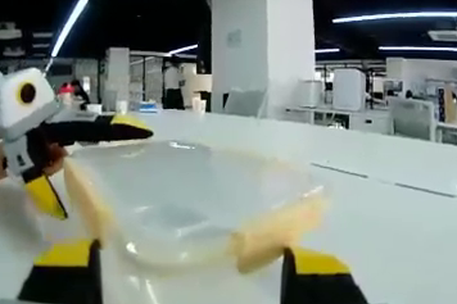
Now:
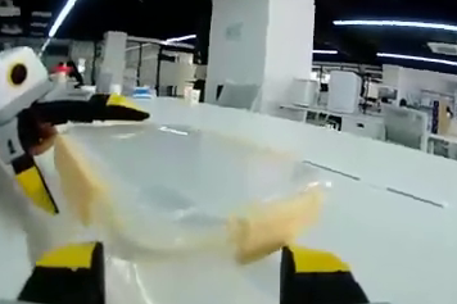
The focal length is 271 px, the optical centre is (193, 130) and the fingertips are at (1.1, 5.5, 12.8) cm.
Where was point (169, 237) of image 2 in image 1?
[176, 253]
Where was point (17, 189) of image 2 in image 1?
[29, 209]
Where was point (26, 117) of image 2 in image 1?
[35, 137]
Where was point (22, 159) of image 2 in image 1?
[32, 170]
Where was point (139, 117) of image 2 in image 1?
[143, 135]
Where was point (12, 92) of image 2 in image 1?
[21, 111]
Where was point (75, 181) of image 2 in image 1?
[84, 206]
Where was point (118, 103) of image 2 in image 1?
[123, 122]
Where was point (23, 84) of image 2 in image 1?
[32, 102]
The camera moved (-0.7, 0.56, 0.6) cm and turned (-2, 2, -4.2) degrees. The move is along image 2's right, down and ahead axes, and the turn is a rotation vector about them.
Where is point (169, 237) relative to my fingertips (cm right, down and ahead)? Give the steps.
In image 1: (176, 253)
Lens distortion: too large to triangulate
Depth ~ 9.3 cm
Right of the camera ~ -0.9 cm
Down from the camera ~ 3.9 cm
Offset = (right, down, depth) - fingertips = (-0.9, 3.9, 9.3) - (1.1, 5.5, 12.8) = (-2.0, -1.6, -3.5) cm
Between the fingers? maybe
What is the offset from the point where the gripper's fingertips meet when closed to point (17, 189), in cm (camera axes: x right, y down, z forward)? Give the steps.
In image 1: (29, 209)
Lens distortion: too large to triangulate
Depth ~ 25.4 cm
Right of the camera ~ -20.0 cm
Down from the camera ~ 6.6 cm
Offset = (right, down, depth) - fingertips = (-20.0, 6.6, 25.4) - (1.1, 5.5, 12.8) = (-21.1, 1.1, 12.6) cm
Between the fingers? no
